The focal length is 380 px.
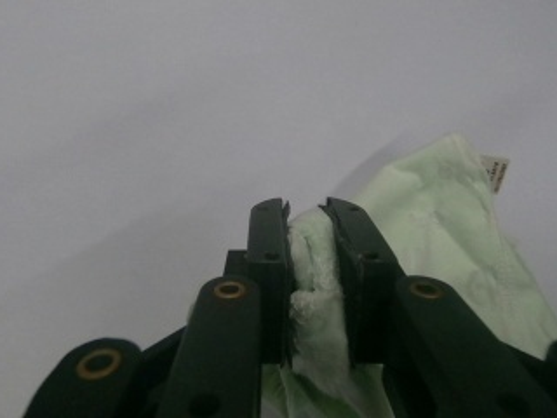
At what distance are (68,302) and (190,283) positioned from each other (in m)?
0.05

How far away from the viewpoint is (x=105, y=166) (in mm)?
170

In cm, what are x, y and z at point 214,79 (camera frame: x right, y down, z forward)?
(-3.5, -7.1, 20.6)

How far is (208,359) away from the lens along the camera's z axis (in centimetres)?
5.3

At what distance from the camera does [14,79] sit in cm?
18.3

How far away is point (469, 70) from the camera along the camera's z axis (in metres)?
0.25

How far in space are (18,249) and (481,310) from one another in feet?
0.60

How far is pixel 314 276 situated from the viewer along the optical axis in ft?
0.28

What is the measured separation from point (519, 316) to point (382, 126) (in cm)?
11.5

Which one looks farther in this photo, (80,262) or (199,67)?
(199,67)

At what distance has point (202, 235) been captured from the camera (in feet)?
0.53

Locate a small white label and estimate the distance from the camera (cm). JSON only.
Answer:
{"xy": [495, 173], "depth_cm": 17.8}

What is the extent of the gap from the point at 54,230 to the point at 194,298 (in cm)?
6.5

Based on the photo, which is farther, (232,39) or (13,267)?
(232,39)

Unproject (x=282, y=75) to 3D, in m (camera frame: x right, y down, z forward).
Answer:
(0.002, -0.076, 0.217)

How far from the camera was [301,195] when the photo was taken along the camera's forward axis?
18.2 centimetres

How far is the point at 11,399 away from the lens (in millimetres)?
123

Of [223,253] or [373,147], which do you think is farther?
[373,147]
